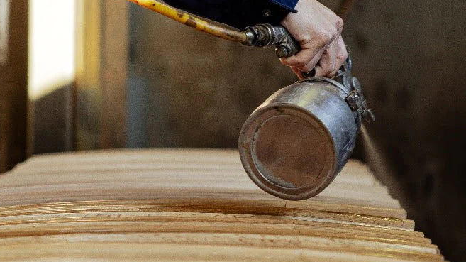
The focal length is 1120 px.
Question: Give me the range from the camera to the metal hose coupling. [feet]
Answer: 4.5 feet.

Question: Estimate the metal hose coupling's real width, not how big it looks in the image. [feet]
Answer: 0.1 feet.

